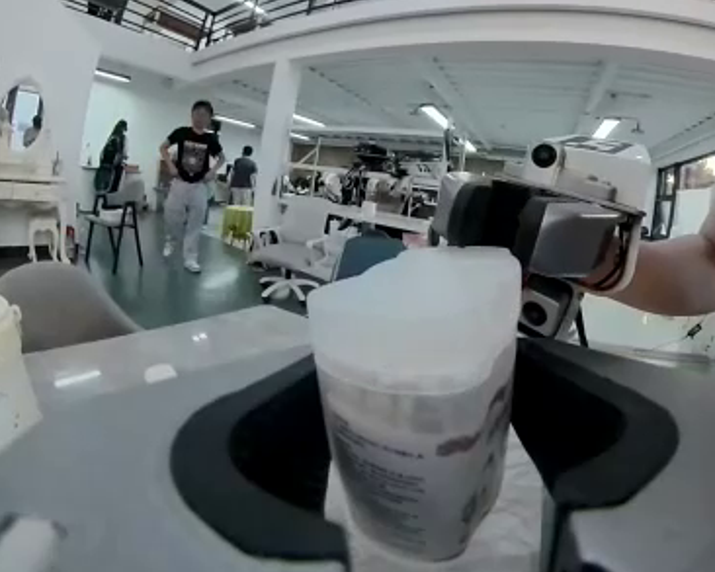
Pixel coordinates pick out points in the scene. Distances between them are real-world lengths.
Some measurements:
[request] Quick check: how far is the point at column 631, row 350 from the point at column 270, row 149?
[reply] approx 418.7 centimetres
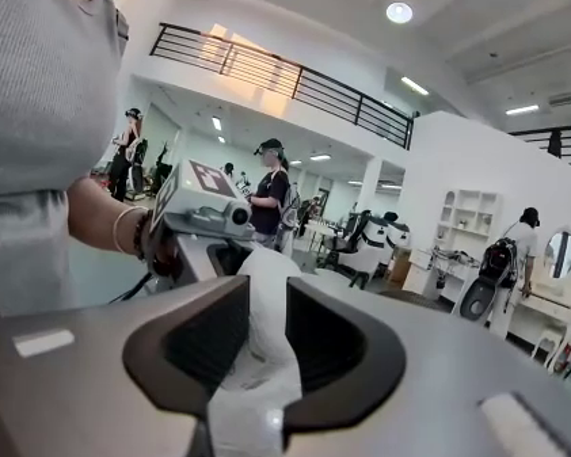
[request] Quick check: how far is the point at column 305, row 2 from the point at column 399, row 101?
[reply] approx 388.3 centimetres
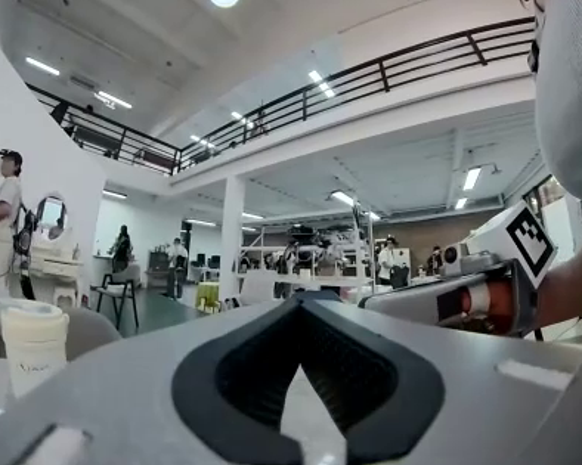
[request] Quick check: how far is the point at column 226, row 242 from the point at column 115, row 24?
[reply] approx 586.6 centimetres
